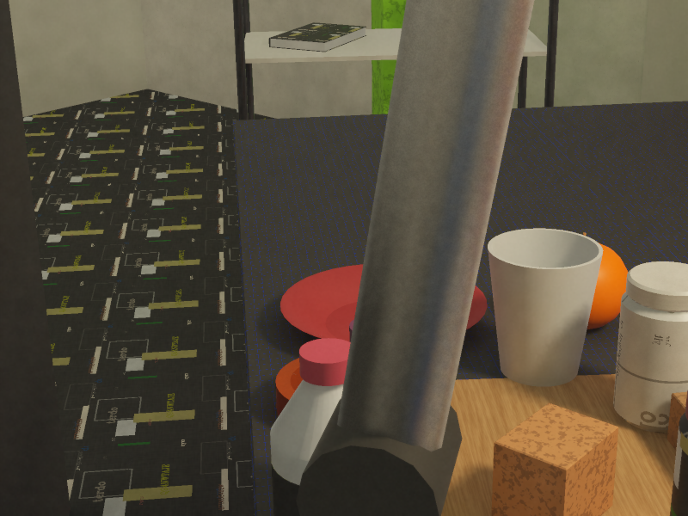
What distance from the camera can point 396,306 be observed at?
0.450 m

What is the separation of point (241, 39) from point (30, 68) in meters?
2.307

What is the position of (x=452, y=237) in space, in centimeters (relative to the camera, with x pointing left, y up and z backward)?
(-4.1, 0.8, -43.7)

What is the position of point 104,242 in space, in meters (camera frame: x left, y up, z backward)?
(0.628, 0.039, -3.039)

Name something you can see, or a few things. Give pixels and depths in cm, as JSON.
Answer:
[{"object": "box", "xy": [555, 466], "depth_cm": 68.3}]

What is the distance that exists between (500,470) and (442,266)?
30.5cm

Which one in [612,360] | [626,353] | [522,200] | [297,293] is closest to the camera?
[626,353]

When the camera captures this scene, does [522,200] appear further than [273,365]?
Yes

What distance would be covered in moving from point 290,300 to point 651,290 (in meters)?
0.336

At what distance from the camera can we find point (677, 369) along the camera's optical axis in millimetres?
804

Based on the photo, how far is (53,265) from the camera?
289.7 centimetres

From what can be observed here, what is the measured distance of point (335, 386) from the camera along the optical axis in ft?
1.964

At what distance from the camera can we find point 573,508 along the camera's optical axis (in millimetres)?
698

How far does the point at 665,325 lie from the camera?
0.793 meters

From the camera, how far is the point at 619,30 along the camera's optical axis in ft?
10.383

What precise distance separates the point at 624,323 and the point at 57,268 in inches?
88.52

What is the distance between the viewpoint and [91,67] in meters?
4.463

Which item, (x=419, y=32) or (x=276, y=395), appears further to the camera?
(x=276, y=395)
